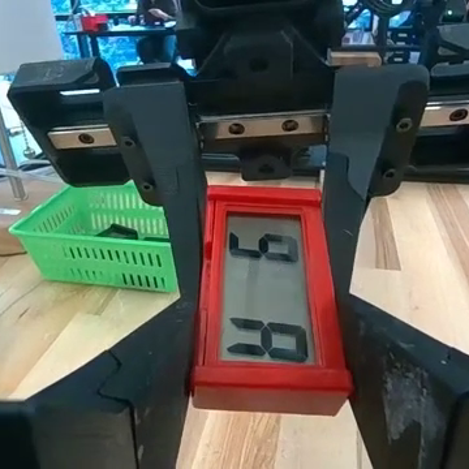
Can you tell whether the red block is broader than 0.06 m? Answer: no
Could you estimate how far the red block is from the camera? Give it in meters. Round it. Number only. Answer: 0.10
